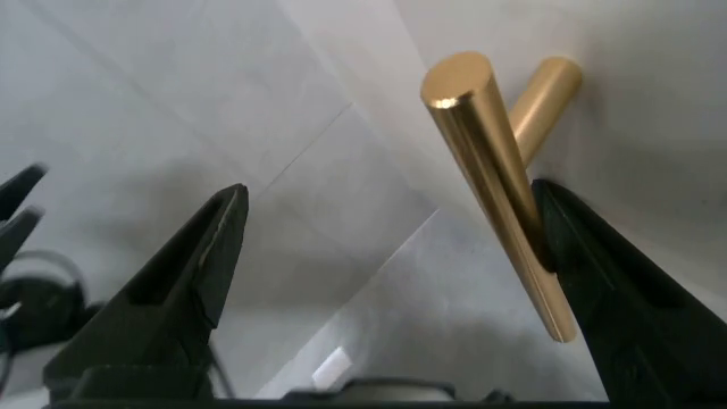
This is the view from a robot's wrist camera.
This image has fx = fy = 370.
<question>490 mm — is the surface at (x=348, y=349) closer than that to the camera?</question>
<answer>No</answer>
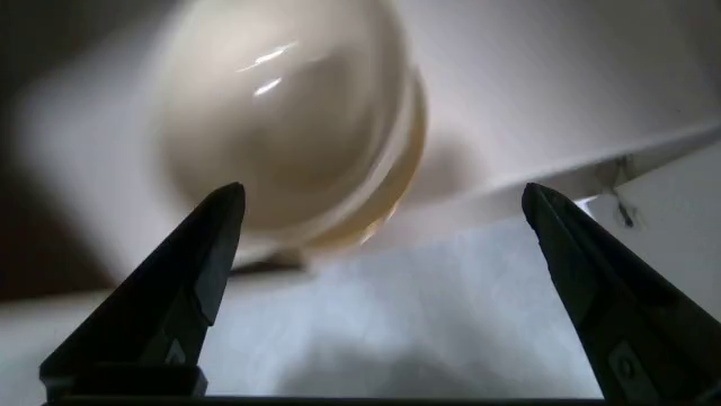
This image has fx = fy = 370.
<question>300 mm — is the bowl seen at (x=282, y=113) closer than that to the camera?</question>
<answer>Yes</answer>
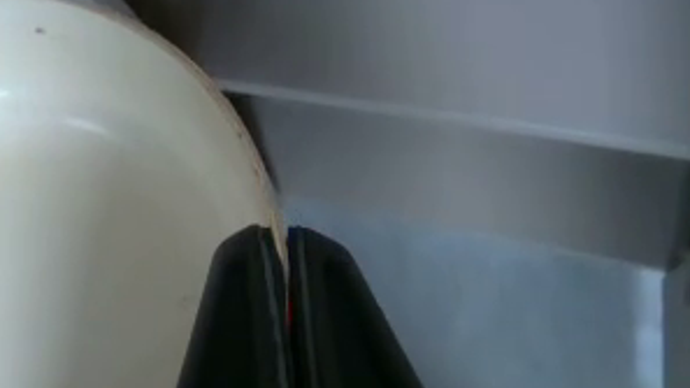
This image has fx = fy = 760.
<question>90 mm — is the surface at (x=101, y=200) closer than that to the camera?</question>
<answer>No</answer>
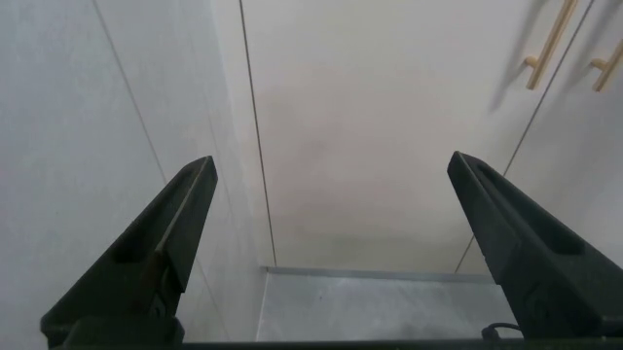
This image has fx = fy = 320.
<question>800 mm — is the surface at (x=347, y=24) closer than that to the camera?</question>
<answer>Yes</answer>
